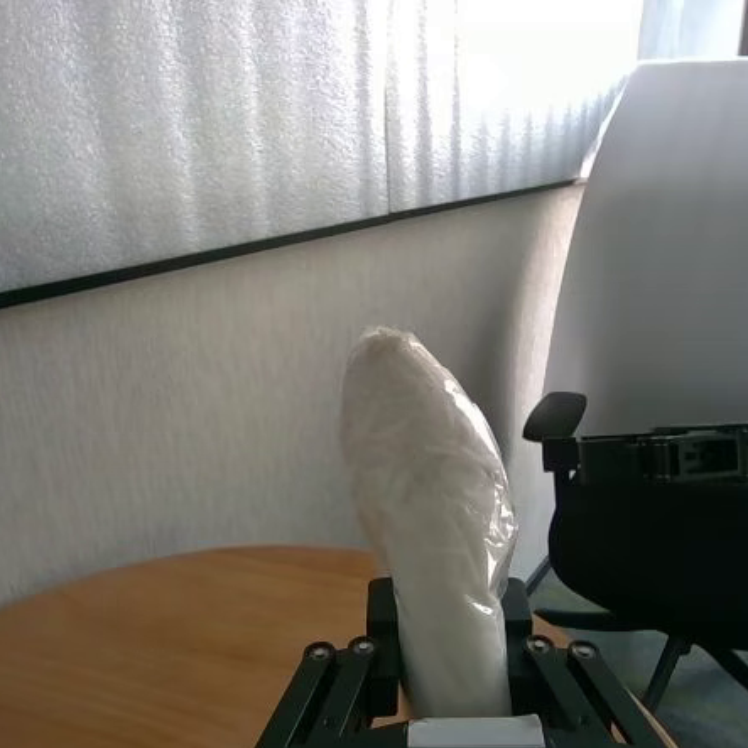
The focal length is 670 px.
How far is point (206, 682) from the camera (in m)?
0.456
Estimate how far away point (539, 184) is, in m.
1.231
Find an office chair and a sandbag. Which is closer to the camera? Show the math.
Office chair: pixel (720, 568), depth ≈ 102.2 cm
Sandbag: pixel (429, 509), depth ≈ 16.1 cm
Depths: 16.1 < 102.2
Answer: sandbag
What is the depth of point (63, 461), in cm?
56.6
